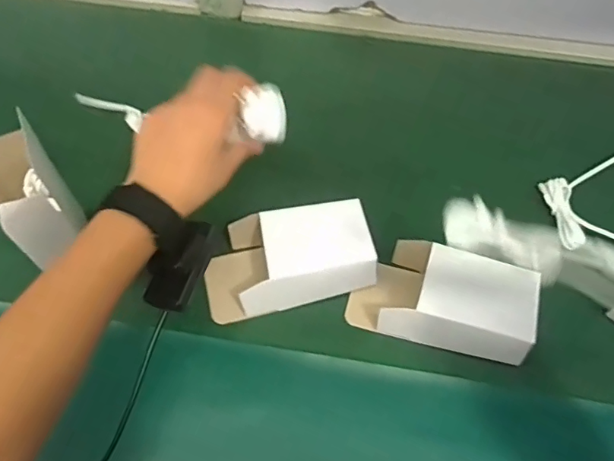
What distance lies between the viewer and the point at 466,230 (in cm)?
29.6

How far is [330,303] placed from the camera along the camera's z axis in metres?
0.464

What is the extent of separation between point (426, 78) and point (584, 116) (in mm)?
221

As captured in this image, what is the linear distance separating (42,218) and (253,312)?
0.578 ft

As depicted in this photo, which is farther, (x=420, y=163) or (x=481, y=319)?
(x=420, y=163)

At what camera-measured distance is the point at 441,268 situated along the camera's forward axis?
418 millimetres

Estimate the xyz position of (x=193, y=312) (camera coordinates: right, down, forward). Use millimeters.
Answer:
(-101, 73, 460)

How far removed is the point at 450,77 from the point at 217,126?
1.602ft

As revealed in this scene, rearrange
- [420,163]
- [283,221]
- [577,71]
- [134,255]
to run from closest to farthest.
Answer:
[134,255] → [283,221] → [577,71] → [420,163]

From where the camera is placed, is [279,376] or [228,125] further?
[279,376]

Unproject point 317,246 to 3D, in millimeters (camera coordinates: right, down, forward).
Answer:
(8, 13, 417)

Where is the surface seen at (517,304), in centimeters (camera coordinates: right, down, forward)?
(16.4, 5.8, 40.2)

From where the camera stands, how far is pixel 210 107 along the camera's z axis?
384 millimetres

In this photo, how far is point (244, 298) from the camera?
41.8cm

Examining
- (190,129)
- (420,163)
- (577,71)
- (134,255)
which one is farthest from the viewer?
(420,163)

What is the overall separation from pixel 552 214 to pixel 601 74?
0.971 feet

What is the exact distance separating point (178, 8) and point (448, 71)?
38.6 cm

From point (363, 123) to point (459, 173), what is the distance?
16.5cm

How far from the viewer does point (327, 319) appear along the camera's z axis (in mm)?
463

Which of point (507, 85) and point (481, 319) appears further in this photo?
point (507, 85)

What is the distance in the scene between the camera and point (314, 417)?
17.91 inches

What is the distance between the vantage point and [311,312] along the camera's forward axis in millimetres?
466

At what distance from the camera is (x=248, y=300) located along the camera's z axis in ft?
1.377
